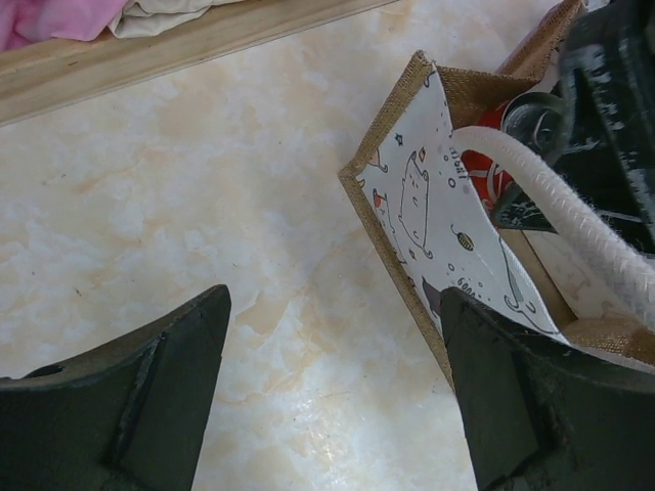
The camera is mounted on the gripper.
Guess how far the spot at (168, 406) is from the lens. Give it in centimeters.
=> 9.6 cm
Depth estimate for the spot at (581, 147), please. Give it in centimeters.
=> 14.2 cm
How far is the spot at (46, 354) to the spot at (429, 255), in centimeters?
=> 27.3 cm
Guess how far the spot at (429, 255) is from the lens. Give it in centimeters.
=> 25.2 cm
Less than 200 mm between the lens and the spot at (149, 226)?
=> No
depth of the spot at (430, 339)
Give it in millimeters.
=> 321 mm
